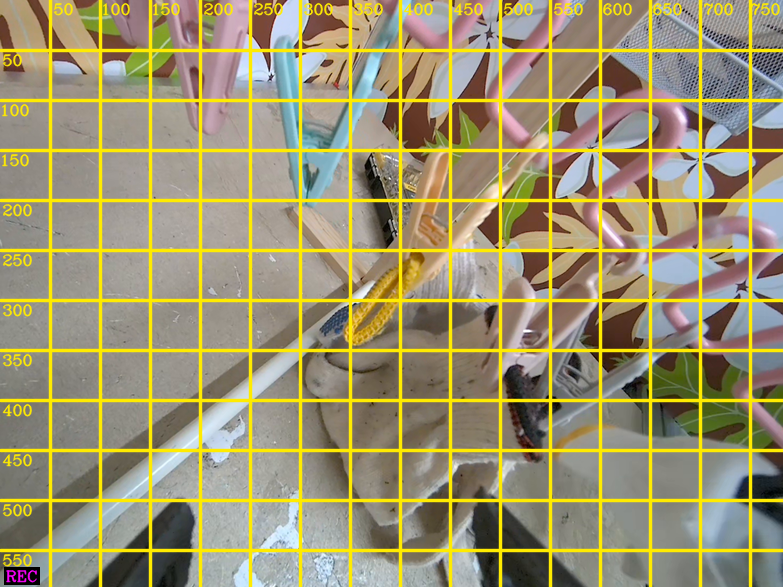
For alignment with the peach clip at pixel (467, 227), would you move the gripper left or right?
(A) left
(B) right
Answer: B
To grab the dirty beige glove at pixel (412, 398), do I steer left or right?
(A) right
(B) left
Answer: A
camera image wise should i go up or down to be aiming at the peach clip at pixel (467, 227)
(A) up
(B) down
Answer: A
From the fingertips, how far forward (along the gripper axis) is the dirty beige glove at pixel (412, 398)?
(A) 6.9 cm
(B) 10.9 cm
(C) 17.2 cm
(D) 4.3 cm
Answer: B
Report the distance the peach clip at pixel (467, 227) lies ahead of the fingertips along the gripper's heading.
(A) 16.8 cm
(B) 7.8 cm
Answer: B
